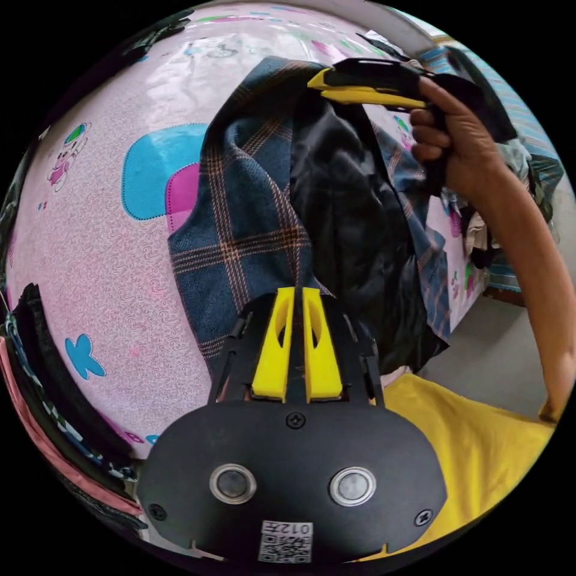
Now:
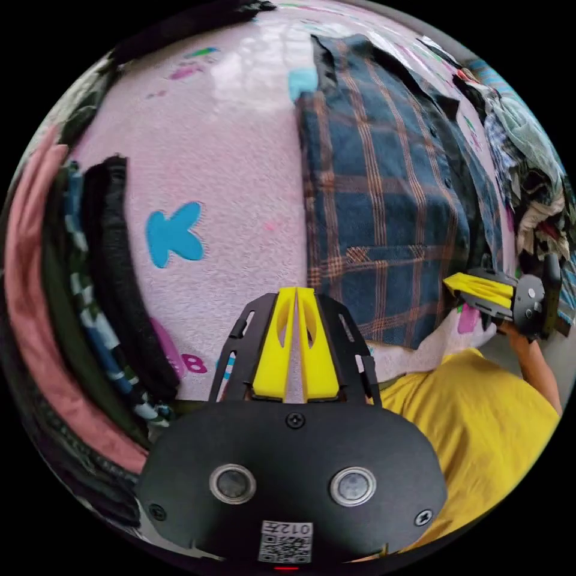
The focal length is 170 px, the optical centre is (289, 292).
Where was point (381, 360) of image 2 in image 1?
hidden
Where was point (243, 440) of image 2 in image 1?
on the gripper
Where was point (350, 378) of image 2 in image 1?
on the gripper
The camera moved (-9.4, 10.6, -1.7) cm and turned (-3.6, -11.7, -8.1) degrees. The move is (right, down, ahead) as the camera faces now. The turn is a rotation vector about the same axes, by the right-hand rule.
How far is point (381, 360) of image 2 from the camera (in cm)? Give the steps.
Same point in image 1: hidden, so can't triangulate
Depth ≈ 27.0 cm
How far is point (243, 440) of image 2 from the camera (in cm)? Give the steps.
Same point in image 1: it moves with the camera, so can't triangulate
Depth ≈ 4.0 cm
